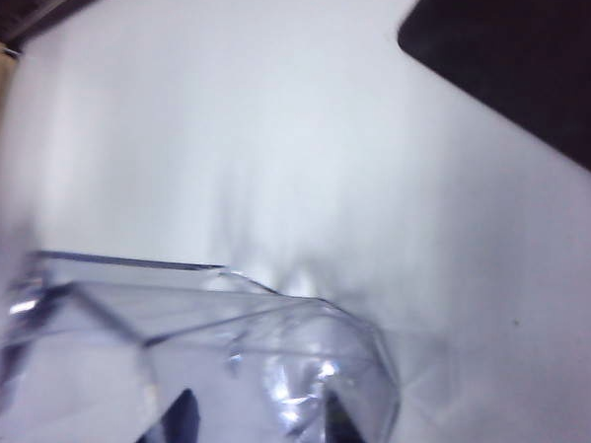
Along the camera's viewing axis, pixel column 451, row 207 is 153 mm out.
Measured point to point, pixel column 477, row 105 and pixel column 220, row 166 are 127 mm apart.
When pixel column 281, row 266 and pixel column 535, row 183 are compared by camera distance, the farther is pixel column 281, row 266.
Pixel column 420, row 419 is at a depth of 151 mm.
